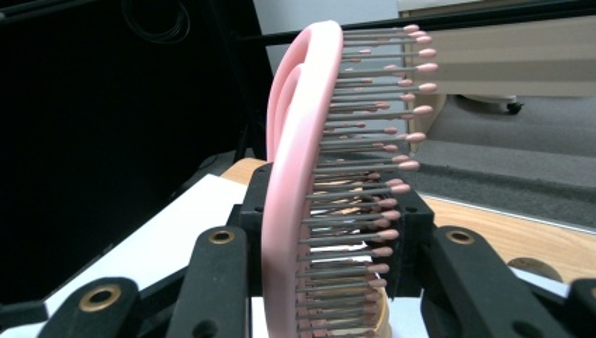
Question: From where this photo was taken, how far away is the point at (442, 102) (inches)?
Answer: 71.3

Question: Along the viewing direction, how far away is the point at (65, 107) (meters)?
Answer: 1.095

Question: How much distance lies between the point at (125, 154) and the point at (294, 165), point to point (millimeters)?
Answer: 1477

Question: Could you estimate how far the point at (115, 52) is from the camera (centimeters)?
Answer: 121.0

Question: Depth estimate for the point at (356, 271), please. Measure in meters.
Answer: 0.081

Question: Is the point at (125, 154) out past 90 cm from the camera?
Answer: Yes.

